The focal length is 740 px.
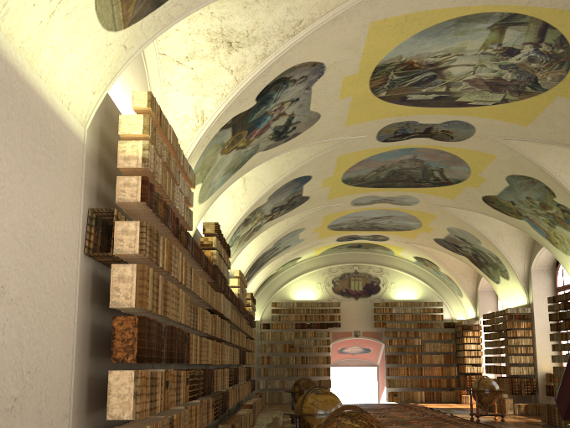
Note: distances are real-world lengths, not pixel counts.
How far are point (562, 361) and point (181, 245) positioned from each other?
1513 cm

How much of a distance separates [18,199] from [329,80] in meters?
8.92

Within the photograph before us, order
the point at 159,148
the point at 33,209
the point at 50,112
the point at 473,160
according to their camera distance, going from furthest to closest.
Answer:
1. the point at 473,160
2. the point at 159,148
3. the point at 50,112
4. the point at 33,209

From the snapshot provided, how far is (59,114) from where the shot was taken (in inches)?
268

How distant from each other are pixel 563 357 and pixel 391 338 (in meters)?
15.5

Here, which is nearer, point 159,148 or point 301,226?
point 159,148

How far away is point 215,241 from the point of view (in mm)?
15905

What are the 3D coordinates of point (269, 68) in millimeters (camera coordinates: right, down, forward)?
(-246, -2324, 11898)

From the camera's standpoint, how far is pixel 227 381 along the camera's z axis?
18591 mm

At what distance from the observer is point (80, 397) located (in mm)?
7788

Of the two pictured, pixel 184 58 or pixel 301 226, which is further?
pixel 301 226

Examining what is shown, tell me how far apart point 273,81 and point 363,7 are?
2.06m

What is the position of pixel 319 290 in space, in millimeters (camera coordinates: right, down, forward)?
(1754, 3857, 37322)

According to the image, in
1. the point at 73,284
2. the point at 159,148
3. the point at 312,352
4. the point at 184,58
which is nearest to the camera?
the point at 73,284

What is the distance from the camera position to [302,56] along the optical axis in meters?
12.2

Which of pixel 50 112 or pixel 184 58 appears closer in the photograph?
pixel 50 112

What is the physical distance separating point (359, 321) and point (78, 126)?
30.8m

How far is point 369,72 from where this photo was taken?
14.1m

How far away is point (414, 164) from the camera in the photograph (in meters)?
21.5

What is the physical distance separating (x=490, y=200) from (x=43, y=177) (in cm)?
1903

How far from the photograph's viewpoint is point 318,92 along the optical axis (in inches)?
561

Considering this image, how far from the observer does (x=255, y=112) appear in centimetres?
1333

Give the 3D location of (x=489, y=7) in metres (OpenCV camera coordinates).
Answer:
(3.32, -3.36, 12.04)
